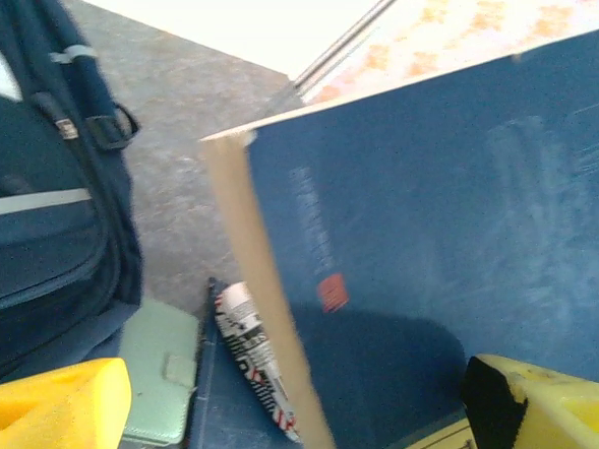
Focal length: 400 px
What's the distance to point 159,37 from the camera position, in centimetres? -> Roughly 54.9 centimetres from the viewpoint.
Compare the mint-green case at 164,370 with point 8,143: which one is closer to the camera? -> Point 8,143 sits closer.
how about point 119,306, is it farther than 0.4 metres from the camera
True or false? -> False
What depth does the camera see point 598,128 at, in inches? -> Approximately 3.9 inches.
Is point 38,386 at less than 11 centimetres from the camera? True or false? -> True
